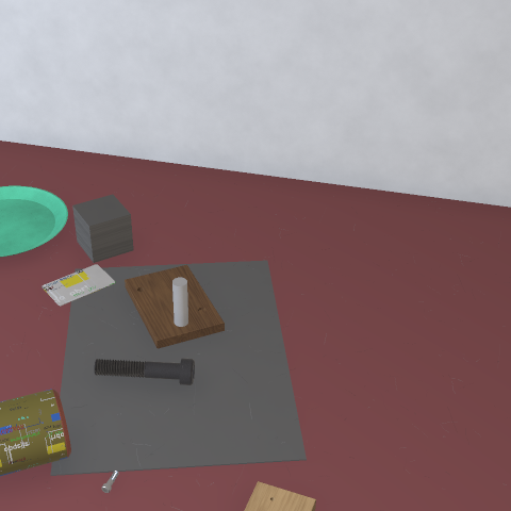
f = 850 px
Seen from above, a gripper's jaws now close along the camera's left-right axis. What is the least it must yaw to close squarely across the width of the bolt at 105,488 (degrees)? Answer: 19
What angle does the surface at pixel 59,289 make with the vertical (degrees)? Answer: 90
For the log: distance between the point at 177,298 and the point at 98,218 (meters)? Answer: 0.212
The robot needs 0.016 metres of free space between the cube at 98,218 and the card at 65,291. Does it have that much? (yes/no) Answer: no
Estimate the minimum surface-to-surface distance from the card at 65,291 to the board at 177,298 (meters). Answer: 0.017
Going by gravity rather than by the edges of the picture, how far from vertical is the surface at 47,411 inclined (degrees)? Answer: 69
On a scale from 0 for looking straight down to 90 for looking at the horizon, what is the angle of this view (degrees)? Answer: 55
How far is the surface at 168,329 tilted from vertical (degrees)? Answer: 90
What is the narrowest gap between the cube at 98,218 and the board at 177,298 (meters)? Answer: 0.076
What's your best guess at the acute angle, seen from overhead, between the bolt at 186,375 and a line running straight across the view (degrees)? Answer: 3
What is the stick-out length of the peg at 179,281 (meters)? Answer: 0.064
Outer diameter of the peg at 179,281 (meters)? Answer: 0.018
